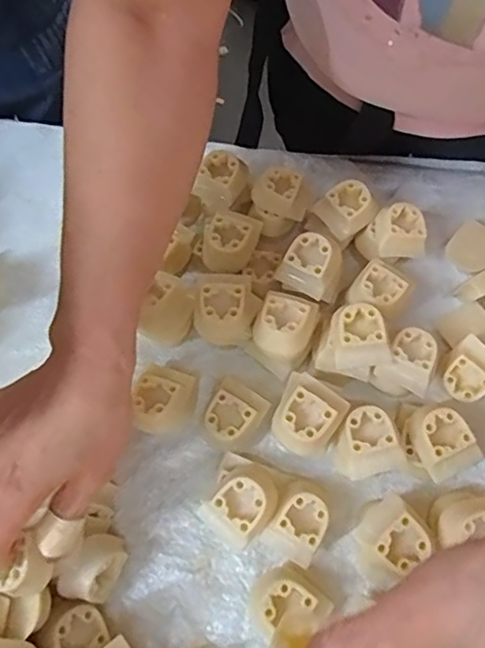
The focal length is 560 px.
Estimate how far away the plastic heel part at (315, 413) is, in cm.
36.4
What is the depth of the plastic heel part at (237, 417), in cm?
40.2
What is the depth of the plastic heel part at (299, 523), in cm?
37.1
